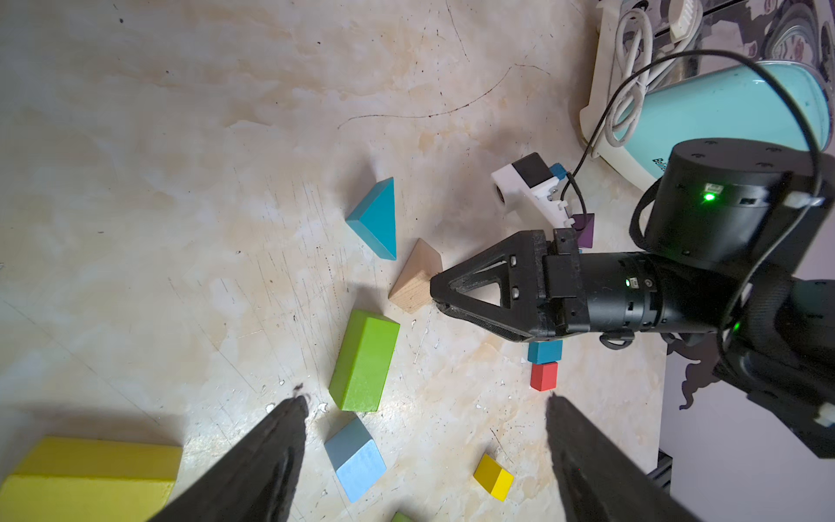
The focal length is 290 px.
TCP advance needed to reach the purple block at (586, 230)	0.272 metres.
gripper lateral delta to the purple block at (586, 230)	Right by 0.207 metres.
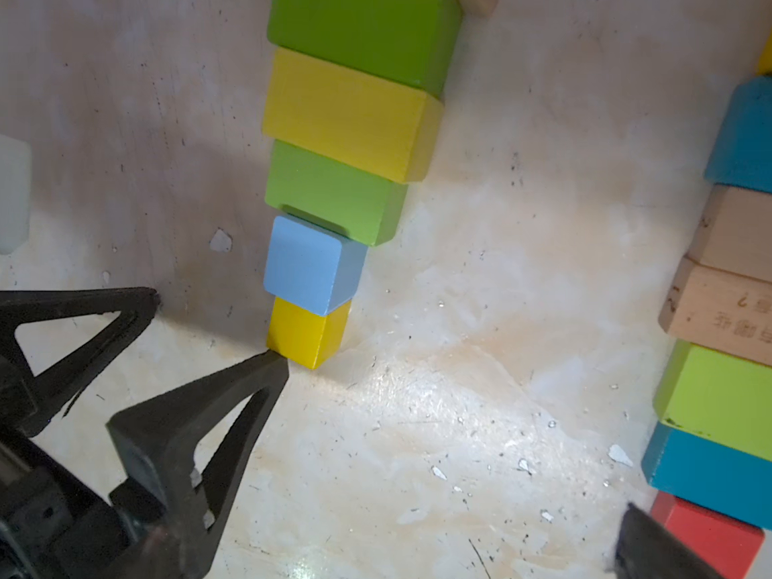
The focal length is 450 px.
TCP advance needed to reach the green-yellow column at (349, 111)	0.107 metres.
gripper lateral delta to the green-yellow column at (349, 111)	Left by 0.020 metres.
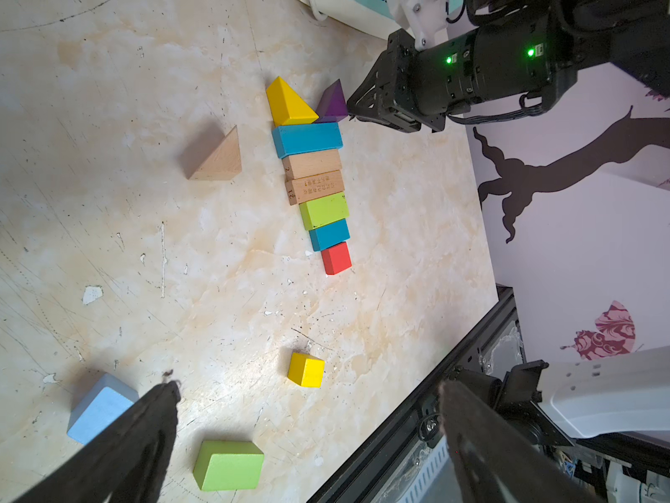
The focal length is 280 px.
TCP advance needed to reach the long teal brick at (307, 138)	0.267 metres.
gripper lateral delta to the long teal brick at (307, 138)	Right by 0.005 metres.
